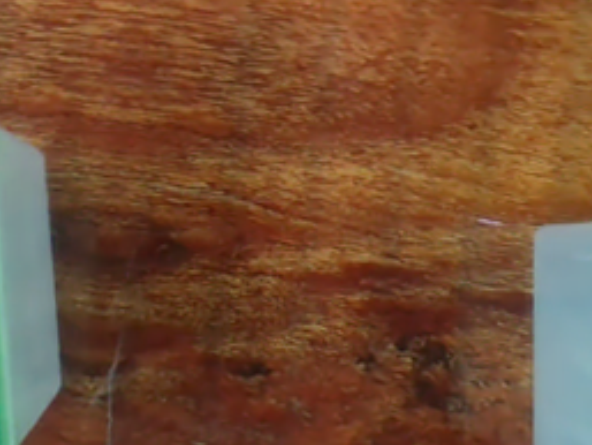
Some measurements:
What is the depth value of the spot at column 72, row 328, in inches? 19.6 inches
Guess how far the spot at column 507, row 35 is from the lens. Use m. 0.514 meters
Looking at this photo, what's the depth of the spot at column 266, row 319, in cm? 50.5 centimeters
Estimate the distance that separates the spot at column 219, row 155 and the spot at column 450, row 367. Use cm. 15.1 centimeters
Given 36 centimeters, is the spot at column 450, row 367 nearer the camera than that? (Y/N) N
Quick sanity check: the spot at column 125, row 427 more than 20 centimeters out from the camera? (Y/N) Y
